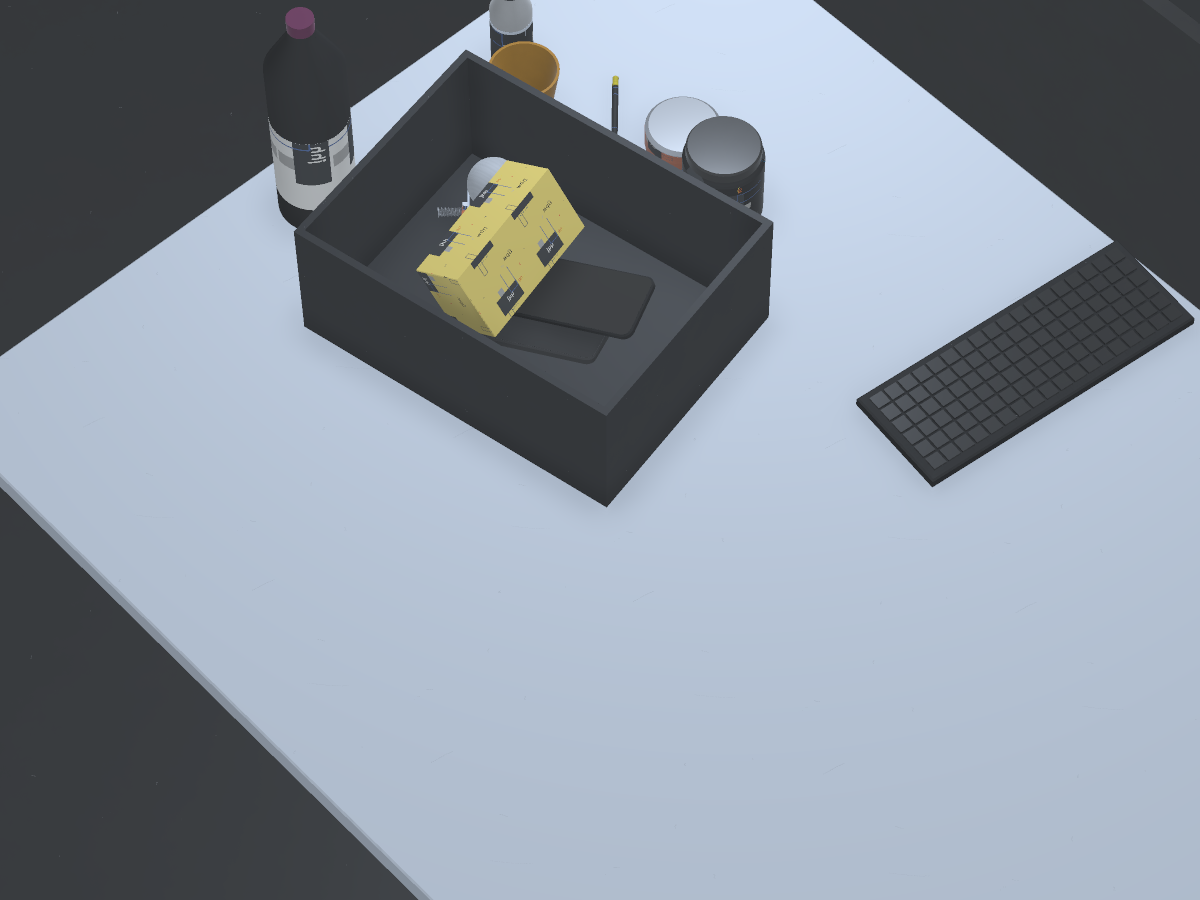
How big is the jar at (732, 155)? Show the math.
Actual size ≈ 9.2 cm
Edges: (690, 132), (764, 174)
Size in the image = √((764 − 690)² + (174 − 132)²) = 85 px
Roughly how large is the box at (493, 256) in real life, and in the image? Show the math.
Actual size ≈ 17.6 cm
Edges: (447, 313), (555, 182)
Size in the image = √((555 − 447)² + (313 − 182)²) = 170 px
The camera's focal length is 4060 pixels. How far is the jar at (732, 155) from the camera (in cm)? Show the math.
Distance = focal length × actual size / size in the image = 4060 × 9.2 / 85 = 439.4 cm
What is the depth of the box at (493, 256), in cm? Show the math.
Distance = focal length × actual size / size in the image = 4060 × 17.6 / 170 = 420.3 cm
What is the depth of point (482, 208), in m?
4.197
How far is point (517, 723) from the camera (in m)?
4.090
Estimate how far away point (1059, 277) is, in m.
4.379
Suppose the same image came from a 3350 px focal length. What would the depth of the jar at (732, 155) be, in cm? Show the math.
Distance = focal length × actual size / size in the image = 3350 × 9.2 / 85 = 362.6 cm
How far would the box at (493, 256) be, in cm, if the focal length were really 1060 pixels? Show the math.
Distance = focal length × actual size / size in the image = 1060 × 17.6 / 170 = 109.7 cm
